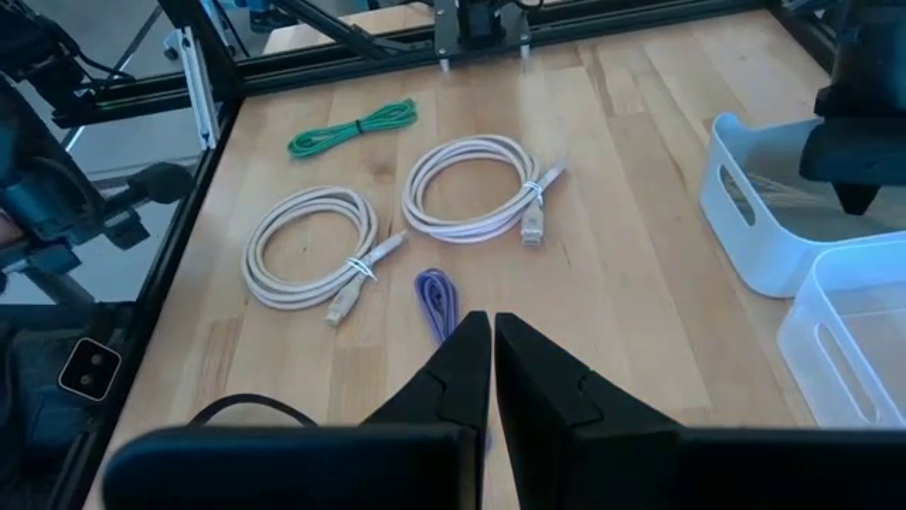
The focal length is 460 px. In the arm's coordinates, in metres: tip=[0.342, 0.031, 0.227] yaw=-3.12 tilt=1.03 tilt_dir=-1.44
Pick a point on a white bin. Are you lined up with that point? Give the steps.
White bin: pixel (841, 337)
Going straight down, the gripper lands at: (535, 507)
Error right in the picture ≈ 0.186 m
Error up in the picture ≈ 0.070 m
Picture right, in the arm's axes = (cos(yaw), sin(yaw)) = (cos(-3.12), sin(-3.12)) = (-1.000, -0.022)
Picture up, in the arm's axes = (-sin(yaw), cos(yaw)) = (0.022, -1.000)
Move = error right × picture right + error up × picture up = 0.186 × (-1.000, -0.022) + 0.070 × (0.022, -1.000) = (-0.184, -0.074) m
Target = tip + move = (0.342, 0.031) + (-0.184, -0.074) = (0.158, -0.043) m
Length of the move = √((-0.184)² + (-0.074)²) = 0.198 m
Lined up (within 0.02 m)? 0.198 ≥ 0.02, so no
